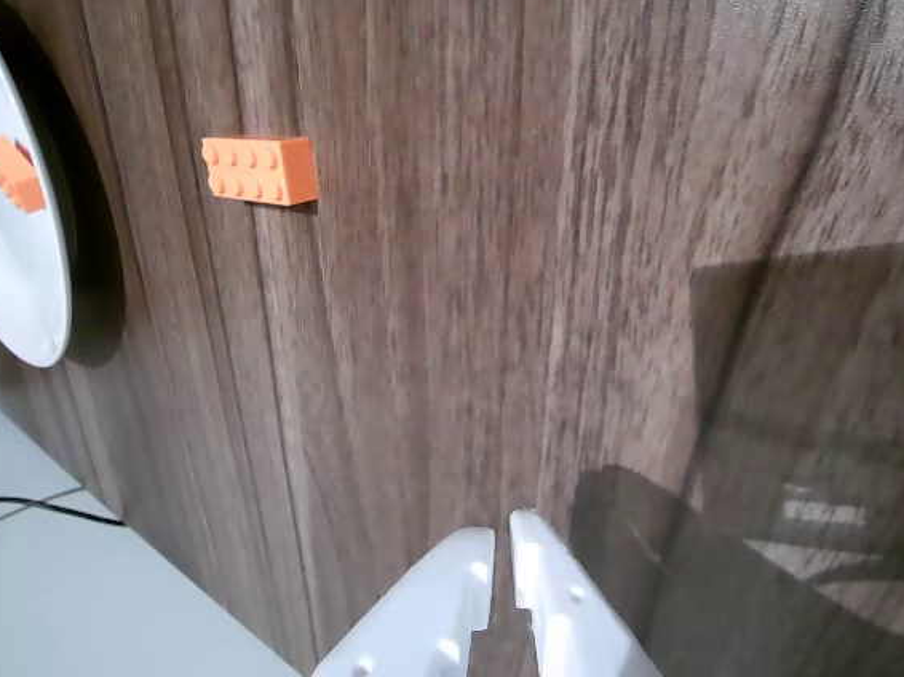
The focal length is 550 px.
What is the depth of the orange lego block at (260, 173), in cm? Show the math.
Actual size ≈ 1.7 cm
Endpoints: (260, 139), (260, 201)
Size in pixels = 201 - 139 = 62 px
Depth = focal length * actual size / size in pixels = 550 * 1.7 / 62 = 15.1 cm
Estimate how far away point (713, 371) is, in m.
0.11
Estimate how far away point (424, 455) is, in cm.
16.9
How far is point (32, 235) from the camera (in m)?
0.29
